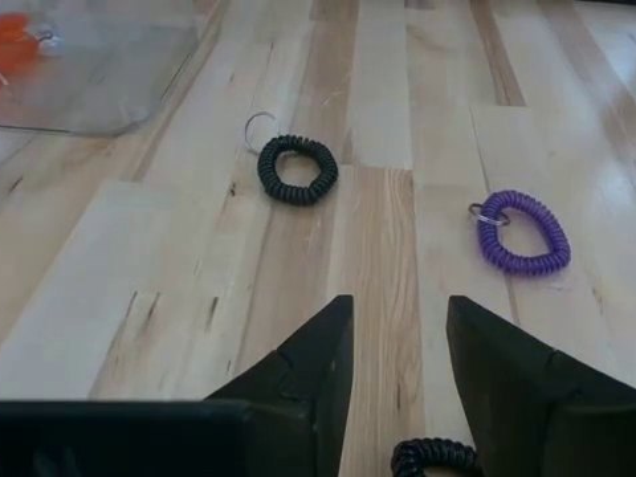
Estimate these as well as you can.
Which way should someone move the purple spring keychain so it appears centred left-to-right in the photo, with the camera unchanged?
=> left
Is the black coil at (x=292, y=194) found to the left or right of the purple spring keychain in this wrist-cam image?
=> left
